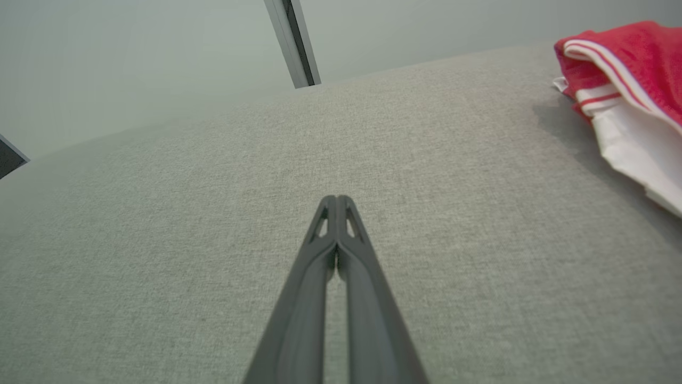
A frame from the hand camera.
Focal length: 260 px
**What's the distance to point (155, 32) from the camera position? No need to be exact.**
About 58 cm.

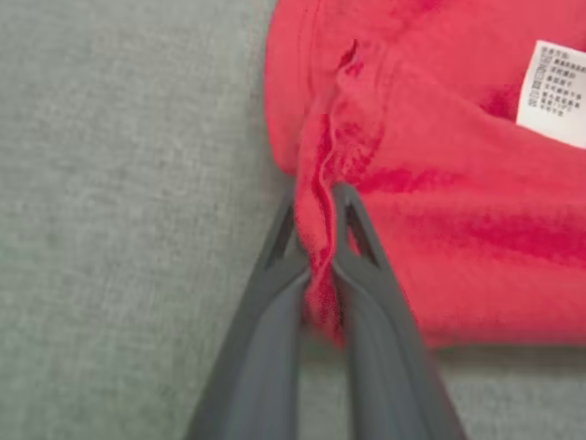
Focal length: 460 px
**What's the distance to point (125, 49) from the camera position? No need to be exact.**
About 16 cm.

